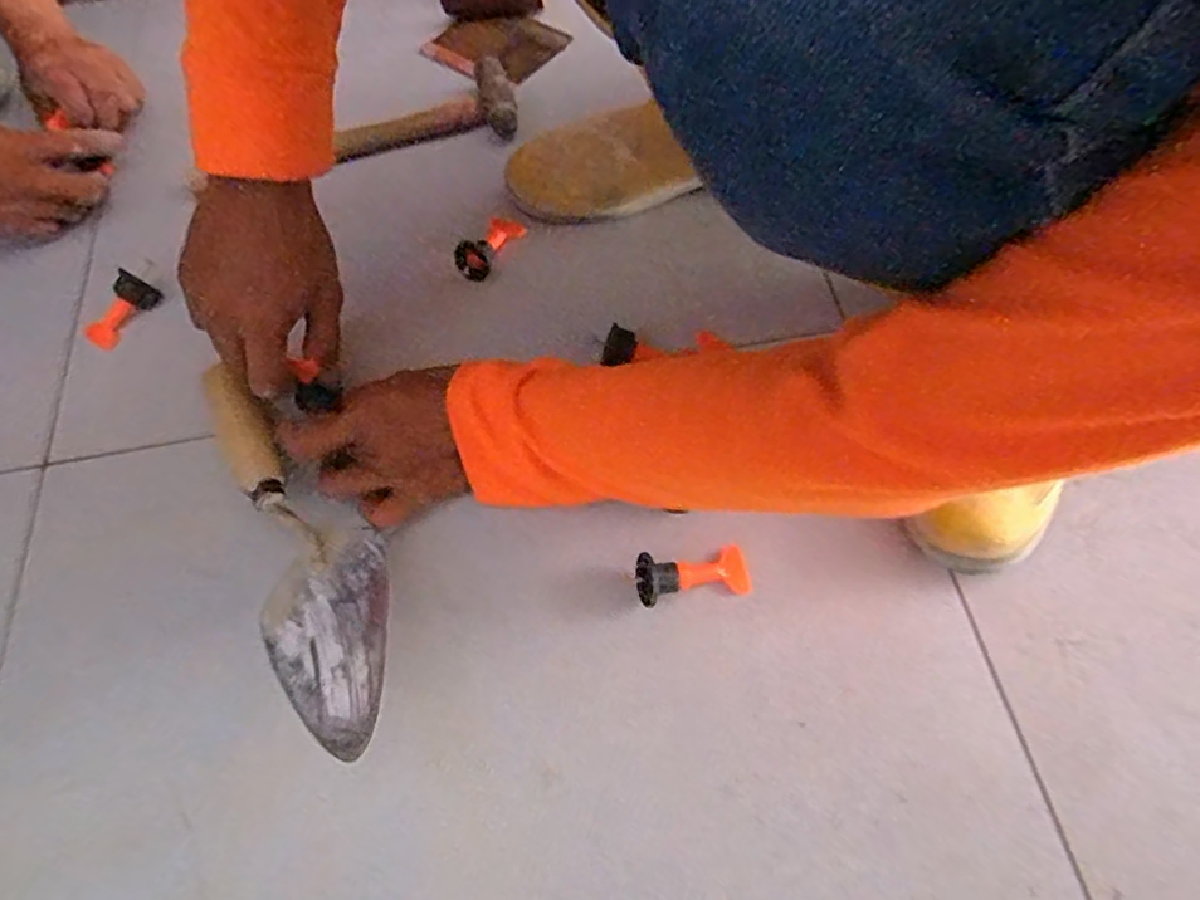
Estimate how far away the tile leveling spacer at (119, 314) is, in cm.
57.2
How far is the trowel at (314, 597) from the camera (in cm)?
45.2
